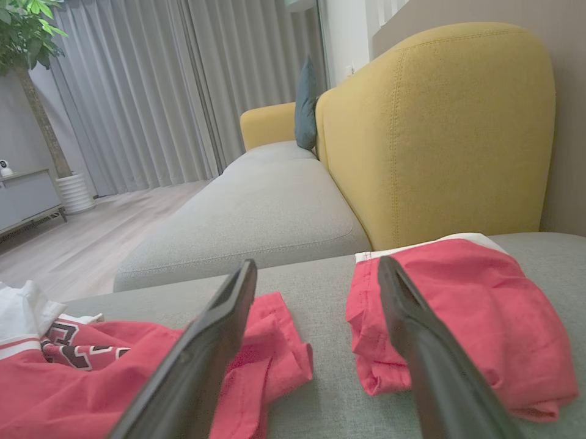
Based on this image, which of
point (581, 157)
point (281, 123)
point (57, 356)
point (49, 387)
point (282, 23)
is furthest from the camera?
point (282, 23)

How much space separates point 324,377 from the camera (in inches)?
8.58

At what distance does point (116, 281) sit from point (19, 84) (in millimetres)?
3555

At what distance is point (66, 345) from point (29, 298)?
0.071 metres

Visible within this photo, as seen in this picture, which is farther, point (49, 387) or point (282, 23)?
point (282, 23)

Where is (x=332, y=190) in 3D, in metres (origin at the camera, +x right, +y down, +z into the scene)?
(0.120, -0.087, 0.919)

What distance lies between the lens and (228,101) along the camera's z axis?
3.576 meters

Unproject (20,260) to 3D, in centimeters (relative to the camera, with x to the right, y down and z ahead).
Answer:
(-176.2, 26.5, 198.9)

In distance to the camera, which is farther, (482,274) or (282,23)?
(282,23)

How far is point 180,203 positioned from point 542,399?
2852mm

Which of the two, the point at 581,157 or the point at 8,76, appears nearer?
the point at 581,157

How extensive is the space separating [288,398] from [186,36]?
3.934m

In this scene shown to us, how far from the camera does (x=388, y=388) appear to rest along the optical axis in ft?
0.565

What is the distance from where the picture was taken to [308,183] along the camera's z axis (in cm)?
99.8

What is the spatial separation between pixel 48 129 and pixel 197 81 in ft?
4.960

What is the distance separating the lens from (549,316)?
0.658 ft

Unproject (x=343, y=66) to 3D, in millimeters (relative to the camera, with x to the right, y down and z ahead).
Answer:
(408, -1220, 2464)

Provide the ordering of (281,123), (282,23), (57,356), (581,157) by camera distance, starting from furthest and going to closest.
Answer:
1. (282,23)
2. (281,123)
3. (581,157)
4. (57,356)

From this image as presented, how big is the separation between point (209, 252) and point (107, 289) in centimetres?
98.6

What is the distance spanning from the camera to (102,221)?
2.574 metres

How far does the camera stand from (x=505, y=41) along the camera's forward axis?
447 mm

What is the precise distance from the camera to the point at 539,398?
15.2 cm

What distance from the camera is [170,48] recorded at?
3405mm
